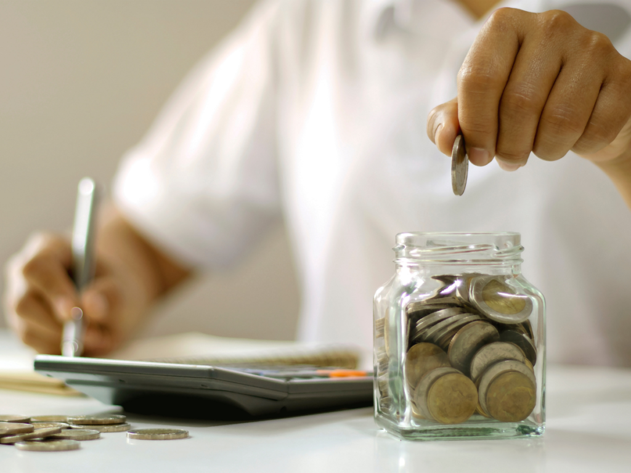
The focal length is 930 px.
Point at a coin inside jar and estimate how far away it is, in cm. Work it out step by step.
Position in the image: (499, 300)
Edges: (471, 285), (529, 316)
Span in the image = sqrt((529 - 471)**2 + (316 - 285)**2) = 66 px
True span ~ 2.5 cm
Depth = focal length * true span / span in the image = 930 * 2.5 / 66 = 35.2 cm
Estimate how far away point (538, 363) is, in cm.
36.9
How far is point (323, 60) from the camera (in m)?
0.93
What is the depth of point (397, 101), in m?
0.83
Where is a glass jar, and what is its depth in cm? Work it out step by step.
Position in the image: (458, 340)
Edges: (453, 233), (464, 437)
Span in the image = sqrt((464 - 453)**2 + (437 - 233)**2) = 204 px
True span ~ 8.0 cm
Depth = focal length * true span / span in the image = 930 * 8.0 / 204 = 36.5 cm
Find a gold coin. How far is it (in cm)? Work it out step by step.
Position in the image: (48, 445)
Edges: (15, 446), (80, 445)
Span in the image = sqrt((80 - 15)**2 + (446 - 445)**2) = 65 px
True span ~ 2.4 cm
Depth = focal length * true span / span in the image = 930 * 2.4 / 65 = 34.3 cm
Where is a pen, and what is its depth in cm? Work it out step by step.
Position in the image: (80, 263)
Edges: (73, 355), (87, 177)
Span in the image = sqrt((87 - 73)**2 + (355 - 177)**2) = 179 px
True span ~ 14.0 cm
Depth = focal length * true span / span in the image = 930 * 14.0 / 179 = 72.7 cm
